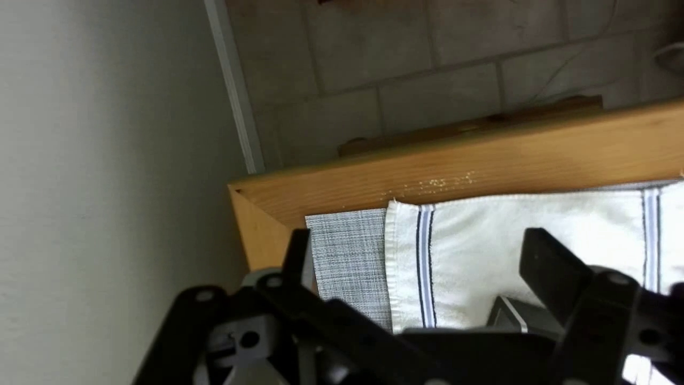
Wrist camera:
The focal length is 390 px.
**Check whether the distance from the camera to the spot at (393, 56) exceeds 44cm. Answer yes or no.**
yes

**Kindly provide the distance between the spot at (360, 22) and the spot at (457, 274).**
77.2cm

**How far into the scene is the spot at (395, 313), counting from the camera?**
46.6cm

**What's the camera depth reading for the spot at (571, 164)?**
39.8cm

